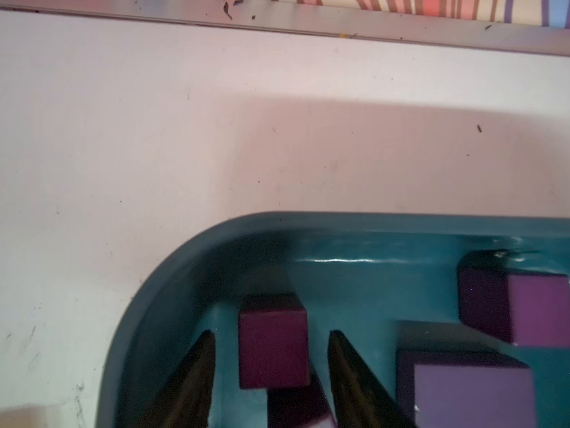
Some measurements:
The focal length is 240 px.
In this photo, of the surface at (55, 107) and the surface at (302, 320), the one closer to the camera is the surface at (302, 320).
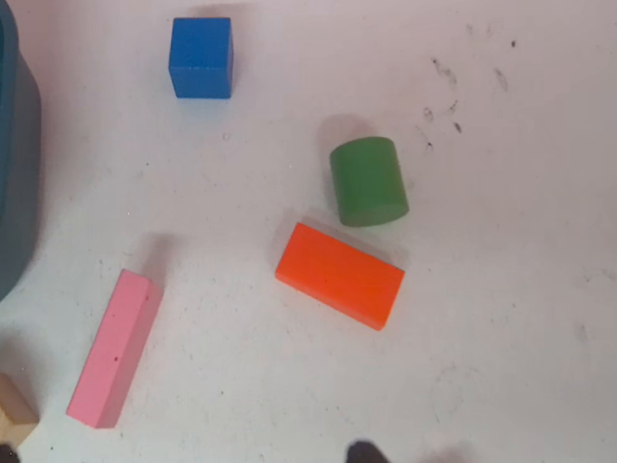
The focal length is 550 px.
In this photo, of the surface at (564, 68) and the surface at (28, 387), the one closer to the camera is the surface at (28, 387).
